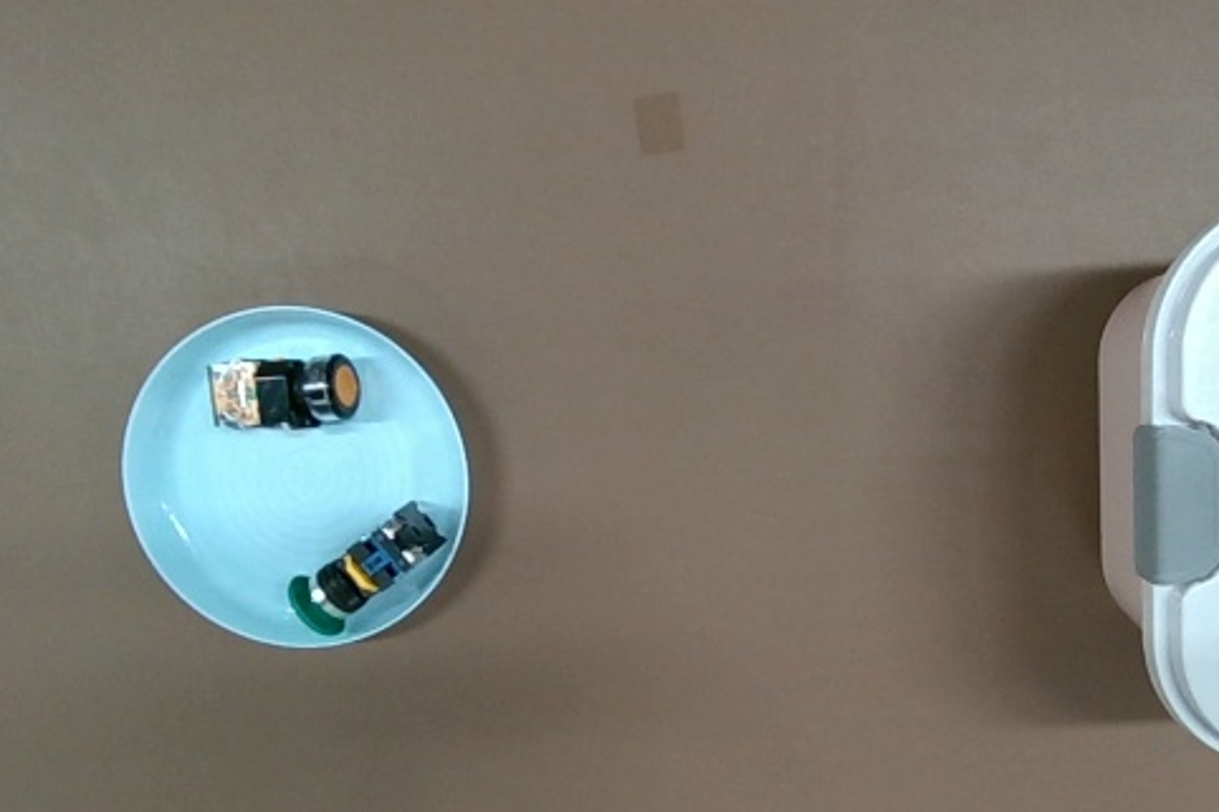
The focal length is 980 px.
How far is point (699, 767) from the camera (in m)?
0.567
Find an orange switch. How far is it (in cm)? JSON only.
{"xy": [294, 393], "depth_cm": 50.5}
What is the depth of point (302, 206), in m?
0.521
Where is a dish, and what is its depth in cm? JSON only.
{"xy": [178, 524], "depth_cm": 53.8}
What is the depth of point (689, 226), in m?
0.524
